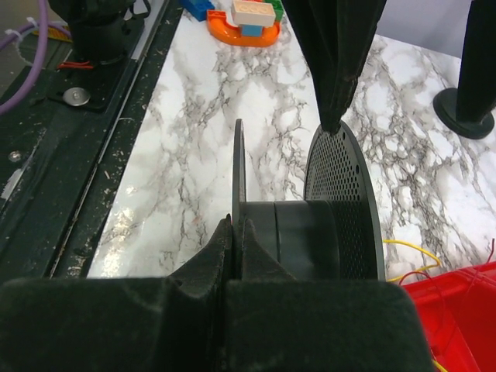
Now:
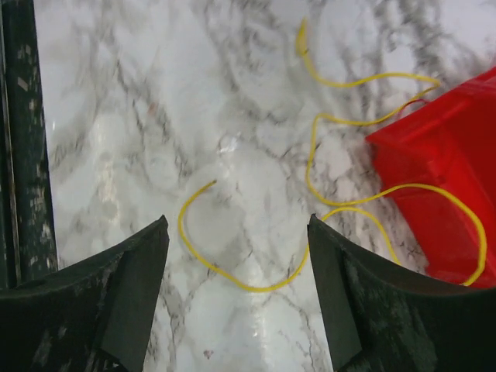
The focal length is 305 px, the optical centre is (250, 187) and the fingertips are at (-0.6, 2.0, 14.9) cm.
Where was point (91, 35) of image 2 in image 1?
[171, 155]
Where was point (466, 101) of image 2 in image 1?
[465, 286]
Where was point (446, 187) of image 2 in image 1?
[439, 359]
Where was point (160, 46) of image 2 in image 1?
[217, 176]
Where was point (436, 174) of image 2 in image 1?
[431, 345]
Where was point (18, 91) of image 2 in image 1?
[102, 178]
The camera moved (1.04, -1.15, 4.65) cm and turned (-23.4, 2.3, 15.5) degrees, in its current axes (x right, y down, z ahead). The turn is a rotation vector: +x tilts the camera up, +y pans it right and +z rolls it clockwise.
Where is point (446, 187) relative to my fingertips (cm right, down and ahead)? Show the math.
In image 1: (439, 359)
Lens distortion: small
Without the rotation = (439, 359) rotated by (23.4, -2.3, -15.5) degrees = (424, 172)
Disparity in x = 424 - 446 = -22 px
Pixels from centre = 424 - 250 = 174 px
Depth = (focal length * move right - pixels from centre * move ahead) / disparity = (305 * 1.04 - 174 * 4.65) / (-22) = (317.2 - 809.1) / (-22) = -491.9 / (-22) = 22.4 cm
Right of the camera ~ 14.6 cm
Down from the camera ~ 0.0 cm
Offset = (right, down, depth) - fingertips = (14.6, 0.0, 22.4) - (-0.6, 2.0, 14.9) = (15.2, -2.0, 7.5) cm
Between the fingers? no
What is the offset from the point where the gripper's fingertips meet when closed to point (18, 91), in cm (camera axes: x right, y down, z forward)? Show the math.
In image 1: (102, 178)
Lens distortion: small
Without the rotation = (102, 178) rotated by (23.4, -2.3, -15.5) degrees = (60, 93)
Disparity in x = 60 - 18 = 42 px
Pixels from centre = 60 - 250 = -190 px
Depth = (focal length * move right - pixels from centre * move ahead) / disparity = (305 * 1.04 - (-190) * 4.65) / 42 = (317.2 - (-883.5)) / 42 = 1200.7 / 42 = 28.6 cm
Right of the camera ~ -22.0 cm
Down from the camera ~ -9.1 cm
Offset = (right, down, depth) - fingertips = (-22.0, -9.1, 28.6) - (-0.6, 2.0, 14.9) = (-21.4, -11.1, 13.7) cm
Between the fingers? no
